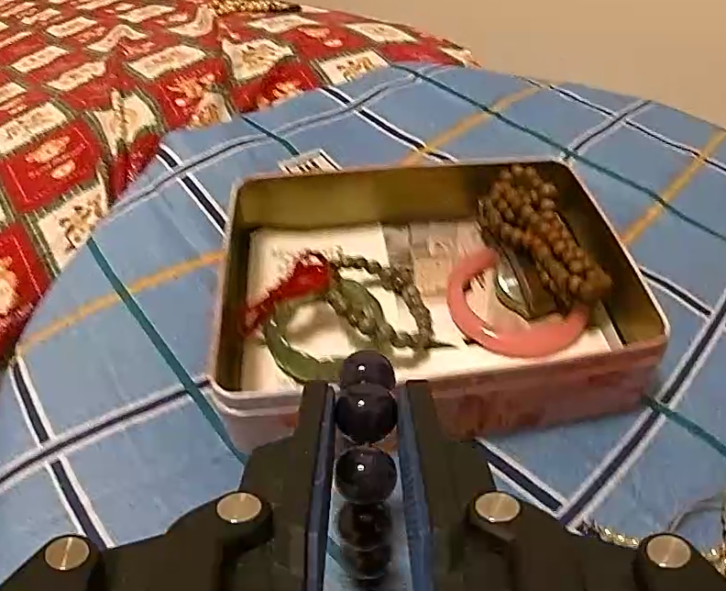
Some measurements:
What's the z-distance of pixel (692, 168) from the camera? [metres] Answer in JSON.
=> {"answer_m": 0.369}
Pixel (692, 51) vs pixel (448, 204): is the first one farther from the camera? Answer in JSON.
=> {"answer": true}
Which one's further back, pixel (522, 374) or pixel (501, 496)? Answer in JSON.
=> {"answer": "pixel (522, 374)"}
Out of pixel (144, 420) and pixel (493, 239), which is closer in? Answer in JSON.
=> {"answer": "pixel (144, 420)"}
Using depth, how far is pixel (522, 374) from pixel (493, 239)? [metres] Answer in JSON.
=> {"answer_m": 0.115}
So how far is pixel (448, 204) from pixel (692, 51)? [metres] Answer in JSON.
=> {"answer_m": 1.122}
